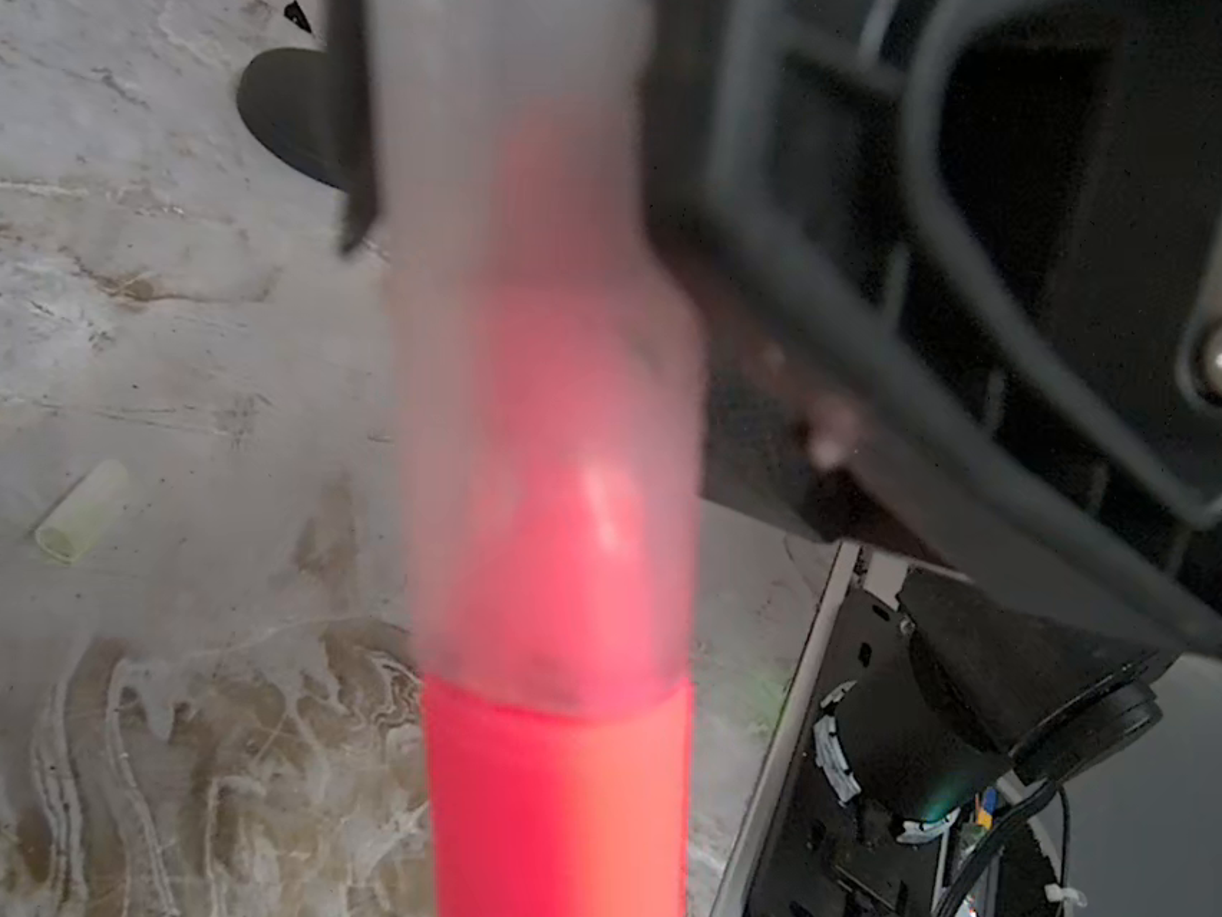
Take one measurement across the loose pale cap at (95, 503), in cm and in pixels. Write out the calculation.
Real size: about 4.0 cm
Endpoints: (46, 556), (127, 470)
Apparent size = sqrt((127 - 46)^2 + (556 - 470)^2) = 118 px
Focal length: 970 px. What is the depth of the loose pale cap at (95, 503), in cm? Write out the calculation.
Depth = focal length * real size / apparent size = 970 * 4.0 / 118 = 32.9 cm
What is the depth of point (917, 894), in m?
0.389
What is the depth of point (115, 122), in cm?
47.6
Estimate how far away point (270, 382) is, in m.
0.417
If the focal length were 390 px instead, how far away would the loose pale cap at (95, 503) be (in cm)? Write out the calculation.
Depth = focal length * real size / apparent size = 390 * 4.0 / 118 = 13.2 cm
